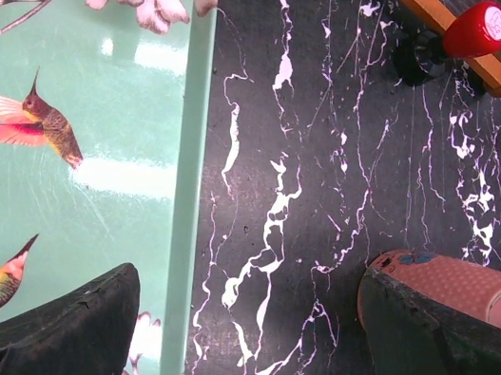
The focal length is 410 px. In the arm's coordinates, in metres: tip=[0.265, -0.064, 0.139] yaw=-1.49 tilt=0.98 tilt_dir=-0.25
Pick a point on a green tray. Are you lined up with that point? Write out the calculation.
Green tray: pixel (106, 206)
Spot straight below the gripper: (170, 258)
Error right in the picture ~ -0.038 m
Error up in the picture ~ 0.031 m
Picture right, in the arm's axes = (cos(yaw), sin(yaw)) = (cos(-1.49), sin(-1.49)) = (0.081, -0.997)
Picture up, in the arm's axes = (-sin(yaw), cos(yaw)) = (0.997, 0.081)
Move = error right * picture right + error up * picture up = -0.038 * (0.081, -0.997) + 0.031 * (0.997, 0.081) = (0.028, 0.040) m
Goal = tip + move = (0.265, -0.064) + (0.028, 0.040) = (0.293, -0.024) m
Distance to move = sqrt(0.028**2 + 0.040**2) = 0.049 m
Lined up (within 0.02 m)? 0.049 >= 0.02, so no
